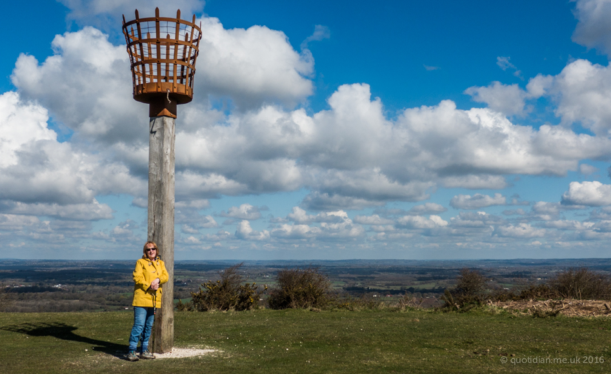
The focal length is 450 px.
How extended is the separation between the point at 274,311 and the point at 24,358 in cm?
856

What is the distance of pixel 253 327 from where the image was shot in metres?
10.6

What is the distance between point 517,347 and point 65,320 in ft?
35.3

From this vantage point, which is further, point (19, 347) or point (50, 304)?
point (50, 304)

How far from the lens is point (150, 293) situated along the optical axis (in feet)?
24.3

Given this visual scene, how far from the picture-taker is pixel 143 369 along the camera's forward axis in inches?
257

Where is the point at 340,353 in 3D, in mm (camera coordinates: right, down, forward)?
(616, 2937, 7883)

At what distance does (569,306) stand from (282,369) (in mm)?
10261

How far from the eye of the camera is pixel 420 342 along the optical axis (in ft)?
28.8

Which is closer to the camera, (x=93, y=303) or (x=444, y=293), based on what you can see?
(x=444, y=293)

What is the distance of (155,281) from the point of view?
283 inches

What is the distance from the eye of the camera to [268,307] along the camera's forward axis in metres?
16.5

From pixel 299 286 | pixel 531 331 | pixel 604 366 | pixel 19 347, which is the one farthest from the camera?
pixel 299 286

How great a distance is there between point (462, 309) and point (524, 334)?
487 cm

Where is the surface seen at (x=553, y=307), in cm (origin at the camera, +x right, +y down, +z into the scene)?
(720, 351, 1295)

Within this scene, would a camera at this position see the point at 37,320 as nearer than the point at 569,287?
Yes

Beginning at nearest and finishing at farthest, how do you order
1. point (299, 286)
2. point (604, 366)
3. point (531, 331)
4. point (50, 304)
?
point (604, 366)
point (531, 331)
point (299, 286)
point (50, 304)

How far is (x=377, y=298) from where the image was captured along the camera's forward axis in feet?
55.4

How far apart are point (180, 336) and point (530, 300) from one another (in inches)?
451

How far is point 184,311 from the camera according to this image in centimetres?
1470

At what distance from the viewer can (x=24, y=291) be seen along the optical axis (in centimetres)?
3844

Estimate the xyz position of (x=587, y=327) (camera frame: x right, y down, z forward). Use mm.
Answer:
(6570, 3285, 10391)

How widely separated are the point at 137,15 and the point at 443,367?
784 centimetres
